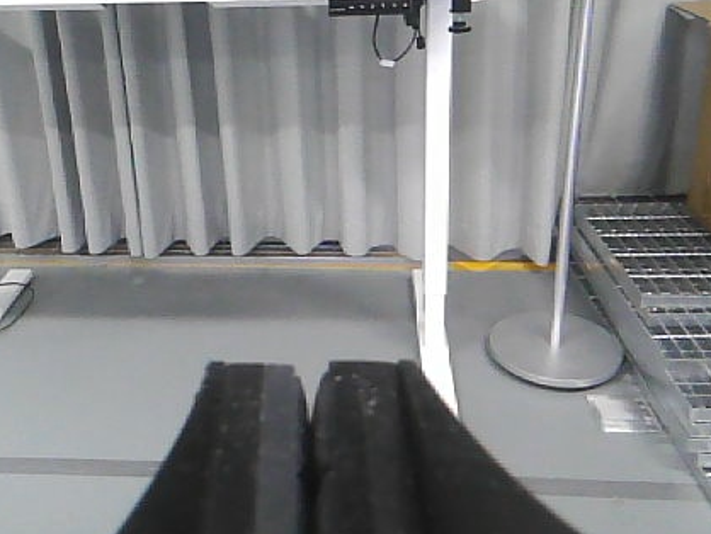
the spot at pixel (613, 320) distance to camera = 6 feet
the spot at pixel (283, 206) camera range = 7 feet
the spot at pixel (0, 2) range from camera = 4 feet
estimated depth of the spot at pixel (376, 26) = 6 feet
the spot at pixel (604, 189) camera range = 8 feet
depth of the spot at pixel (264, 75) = 7 feet
